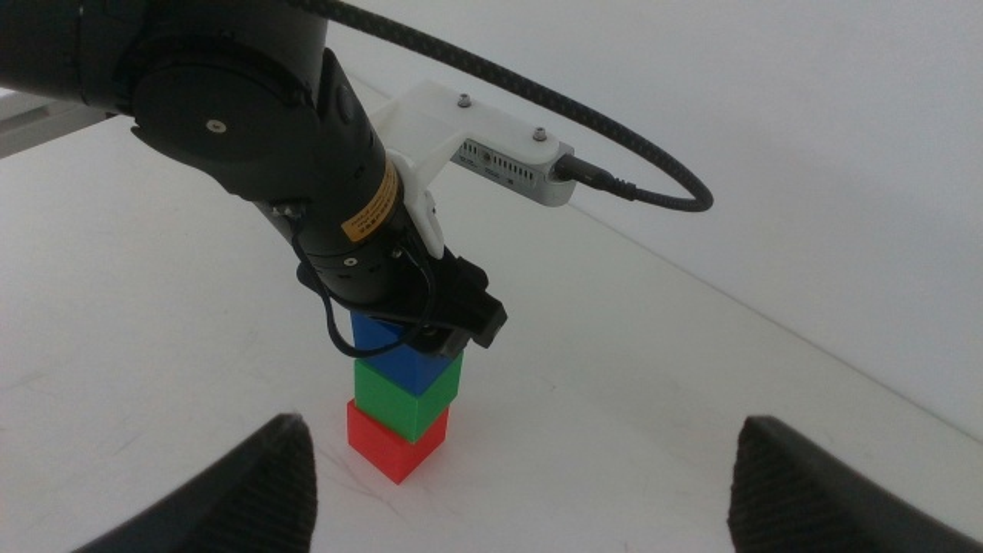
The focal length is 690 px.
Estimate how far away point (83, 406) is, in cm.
50.2
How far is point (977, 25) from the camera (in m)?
0.45
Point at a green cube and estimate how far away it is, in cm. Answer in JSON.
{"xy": [404, 412], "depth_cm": 43.4}
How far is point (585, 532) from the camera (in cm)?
48.1
